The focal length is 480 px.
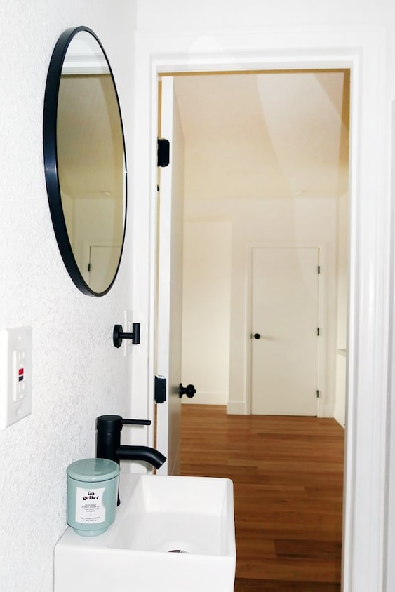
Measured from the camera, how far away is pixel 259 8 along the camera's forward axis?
1444 millimetres

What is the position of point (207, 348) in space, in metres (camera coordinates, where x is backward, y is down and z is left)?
(-6.02, 0.67, -0.12)

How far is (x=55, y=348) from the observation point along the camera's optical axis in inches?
31.7

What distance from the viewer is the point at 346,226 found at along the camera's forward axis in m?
5.11

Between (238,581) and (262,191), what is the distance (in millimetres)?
3841

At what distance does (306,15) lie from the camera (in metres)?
1.43

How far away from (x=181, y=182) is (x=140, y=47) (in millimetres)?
663

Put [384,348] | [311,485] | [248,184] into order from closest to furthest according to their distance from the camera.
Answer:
1. [384,348]
2. [311,485]
3. [248,184]

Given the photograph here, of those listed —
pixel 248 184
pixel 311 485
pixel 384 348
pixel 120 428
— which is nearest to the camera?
pixel 120 428

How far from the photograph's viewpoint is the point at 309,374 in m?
5.44

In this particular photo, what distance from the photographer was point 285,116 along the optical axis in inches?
123

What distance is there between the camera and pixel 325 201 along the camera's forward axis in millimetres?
5368

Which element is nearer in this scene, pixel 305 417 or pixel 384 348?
pixel 384 348

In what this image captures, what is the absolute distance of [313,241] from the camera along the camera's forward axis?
17.8 ft

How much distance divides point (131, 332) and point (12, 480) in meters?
0.84

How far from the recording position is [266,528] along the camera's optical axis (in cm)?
274

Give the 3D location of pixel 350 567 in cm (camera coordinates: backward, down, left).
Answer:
(-141, 80, -45)

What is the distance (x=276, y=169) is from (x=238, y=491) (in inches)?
107

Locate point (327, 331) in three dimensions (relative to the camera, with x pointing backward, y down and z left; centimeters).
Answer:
(-542, 40, -149)

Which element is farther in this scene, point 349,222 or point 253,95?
point 253,95

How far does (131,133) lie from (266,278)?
4.20 meters

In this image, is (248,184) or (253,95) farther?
(248,184)

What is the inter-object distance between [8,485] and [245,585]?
197cm
